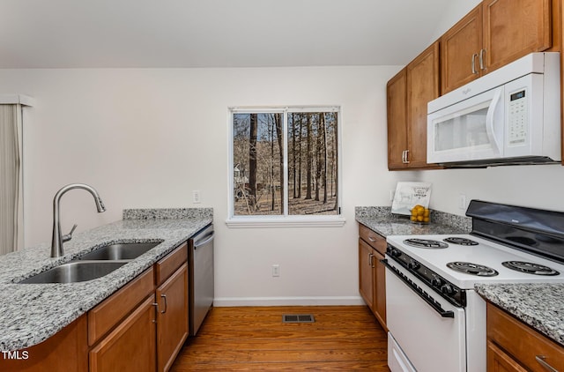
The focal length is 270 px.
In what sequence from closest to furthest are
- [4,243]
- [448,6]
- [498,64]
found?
[498,64] < [448,6] < [4,243]

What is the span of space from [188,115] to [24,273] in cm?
195

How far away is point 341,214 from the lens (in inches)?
114

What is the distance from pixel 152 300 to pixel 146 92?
7.07 feet

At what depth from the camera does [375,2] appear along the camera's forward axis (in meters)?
2.25

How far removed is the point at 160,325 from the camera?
162 cm

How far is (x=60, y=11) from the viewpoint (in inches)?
89.8

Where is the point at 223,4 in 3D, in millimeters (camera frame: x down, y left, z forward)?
(-1496, 484, 2250)

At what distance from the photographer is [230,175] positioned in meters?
2.92

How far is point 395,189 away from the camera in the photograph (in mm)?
2855

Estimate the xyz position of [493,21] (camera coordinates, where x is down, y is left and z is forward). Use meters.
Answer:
(-0.89, -1.15, 1.48)

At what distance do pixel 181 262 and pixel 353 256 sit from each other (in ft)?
5.69

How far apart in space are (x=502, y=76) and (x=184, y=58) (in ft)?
8.43

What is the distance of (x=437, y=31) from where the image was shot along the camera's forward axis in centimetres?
243

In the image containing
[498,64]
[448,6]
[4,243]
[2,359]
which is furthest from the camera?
[4,243]

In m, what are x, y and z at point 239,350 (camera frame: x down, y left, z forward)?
(1.29, 0.33, 2.13)

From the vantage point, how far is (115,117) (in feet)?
9.20

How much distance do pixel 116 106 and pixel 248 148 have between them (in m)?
1.41

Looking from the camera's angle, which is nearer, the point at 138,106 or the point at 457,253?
the point at 457,253

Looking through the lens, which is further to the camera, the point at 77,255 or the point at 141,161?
the point at 141,161

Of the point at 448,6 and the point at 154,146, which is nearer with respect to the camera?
the point at 448,6

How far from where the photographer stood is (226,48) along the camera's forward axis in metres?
2.62

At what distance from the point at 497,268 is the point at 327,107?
2.10 meters
